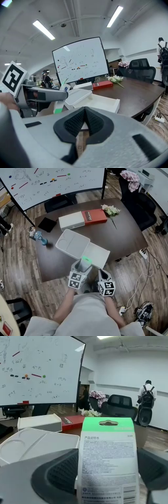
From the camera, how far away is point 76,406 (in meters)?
1.19

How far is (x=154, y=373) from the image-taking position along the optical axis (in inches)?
67.57

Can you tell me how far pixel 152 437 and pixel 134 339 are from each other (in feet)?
11.38

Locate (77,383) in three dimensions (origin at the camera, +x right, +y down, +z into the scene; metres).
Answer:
(-0.112, -0.501, 1.047)

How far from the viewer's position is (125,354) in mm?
2275

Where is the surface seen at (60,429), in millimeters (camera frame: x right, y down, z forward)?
(-149, 60, 518)

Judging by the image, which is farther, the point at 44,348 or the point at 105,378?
the point at 105,378

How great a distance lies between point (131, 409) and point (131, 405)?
0.180ft

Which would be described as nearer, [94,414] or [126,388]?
[94,414]

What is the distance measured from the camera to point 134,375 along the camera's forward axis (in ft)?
7.42

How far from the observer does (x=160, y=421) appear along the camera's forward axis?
1.96m

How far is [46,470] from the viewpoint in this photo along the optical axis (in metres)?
0.05

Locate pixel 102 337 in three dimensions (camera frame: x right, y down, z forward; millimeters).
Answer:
(393, -2548, 1636)

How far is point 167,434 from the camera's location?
67.26 inches

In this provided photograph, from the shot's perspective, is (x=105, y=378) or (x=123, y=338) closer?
(x=123, y=338)

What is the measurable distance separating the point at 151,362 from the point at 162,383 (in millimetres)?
893

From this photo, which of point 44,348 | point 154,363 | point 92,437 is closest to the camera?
point 92,437

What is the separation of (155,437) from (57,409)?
4055 mm

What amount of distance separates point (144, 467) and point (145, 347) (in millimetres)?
3547

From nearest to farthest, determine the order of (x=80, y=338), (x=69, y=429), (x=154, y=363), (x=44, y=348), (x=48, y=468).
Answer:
1. (x=48, y=468)
2. (x=69, y=429)
3. (x=44, y=348)
4. (x=154, y=363)
5. (x=80, y=338)

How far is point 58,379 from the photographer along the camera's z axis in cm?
88.4

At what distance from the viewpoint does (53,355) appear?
2.385ft

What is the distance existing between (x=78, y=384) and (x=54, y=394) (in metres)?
0.37
